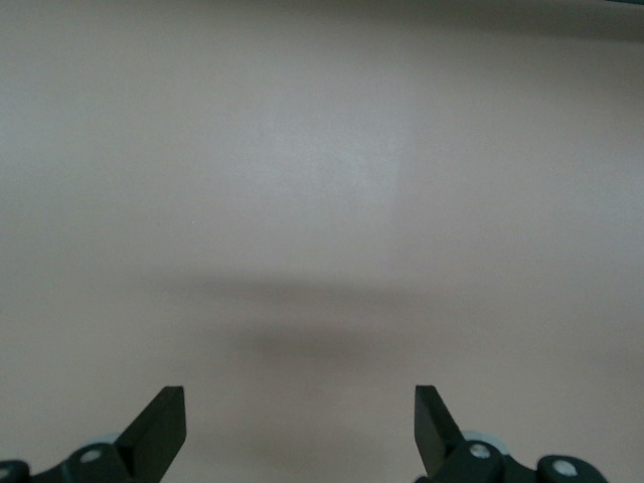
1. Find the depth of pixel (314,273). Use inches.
21.5 inches.
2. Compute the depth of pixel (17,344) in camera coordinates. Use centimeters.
54.1 centimeters.
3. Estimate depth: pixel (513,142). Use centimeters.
54.0 centimeters.
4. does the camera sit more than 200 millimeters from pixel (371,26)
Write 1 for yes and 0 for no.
1
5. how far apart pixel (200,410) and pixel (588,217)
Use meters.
0.618 meters.
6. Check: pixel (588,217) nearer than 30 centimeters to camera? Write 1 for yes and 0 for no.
0
